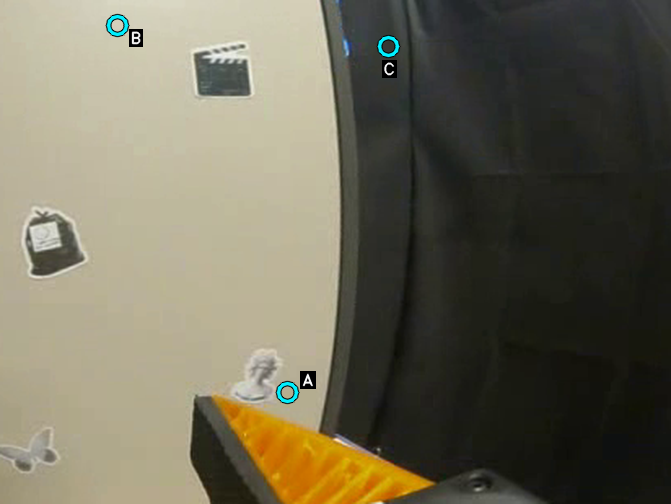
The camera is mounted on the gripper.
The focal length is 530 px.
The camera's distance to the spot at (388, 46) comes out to 949 millimetres.
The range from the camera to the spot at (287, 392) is 407 millimetres.
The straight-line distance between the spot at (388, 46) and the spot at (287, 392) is 783 millimetres.
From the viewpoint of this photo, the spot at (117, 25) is 302 millimetres away.
